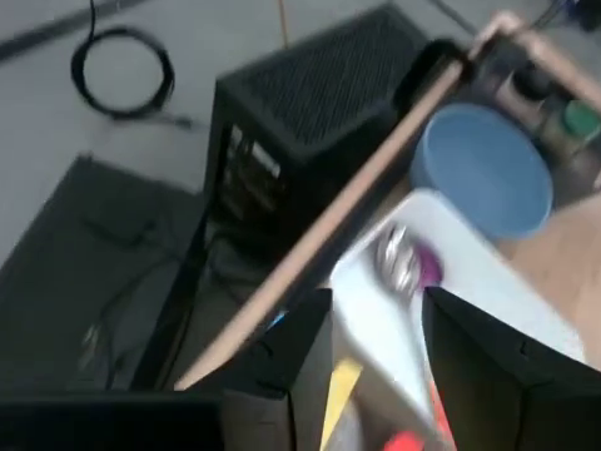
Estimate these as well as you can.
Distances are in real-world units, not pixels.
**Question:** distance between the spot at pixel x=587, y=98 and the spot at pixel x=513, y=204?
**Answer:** 38 centimetres.

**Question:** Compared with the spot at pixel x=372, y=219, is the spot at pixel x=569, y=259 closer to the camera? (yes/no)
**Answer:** No.

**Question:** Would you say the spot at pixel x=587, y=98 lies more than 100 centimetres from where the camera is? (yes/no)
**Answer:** No.

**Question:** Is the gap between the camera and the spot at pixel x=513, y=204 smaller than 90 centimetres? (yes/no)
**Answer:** Yes.

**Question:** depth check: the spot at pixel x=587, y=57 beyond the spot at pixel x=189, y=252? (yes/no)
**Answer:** Yes.

